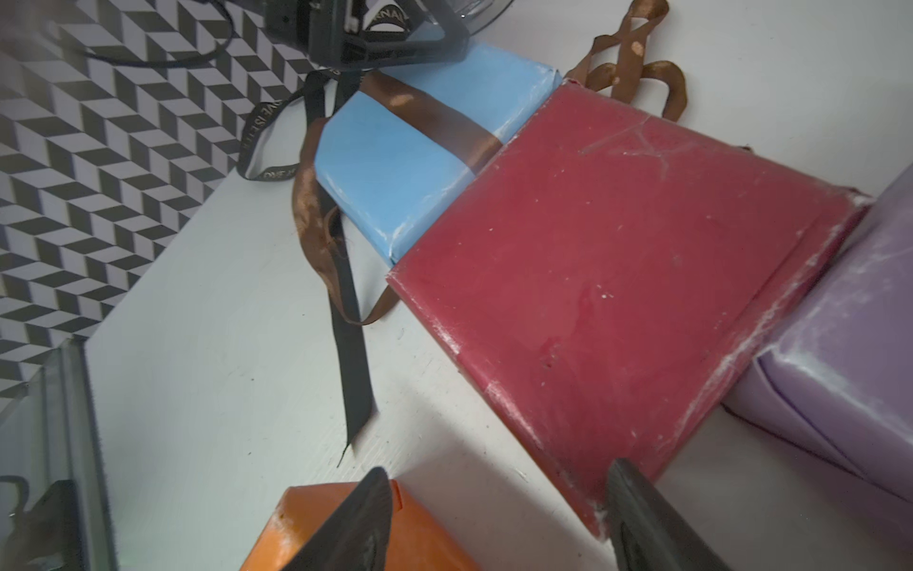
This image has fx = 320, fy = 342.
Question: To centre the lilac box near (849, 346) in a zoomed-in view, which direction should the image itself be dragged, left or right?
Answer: Left.

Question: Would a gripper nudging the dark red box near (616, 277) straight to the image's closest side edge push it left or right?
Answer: Right.

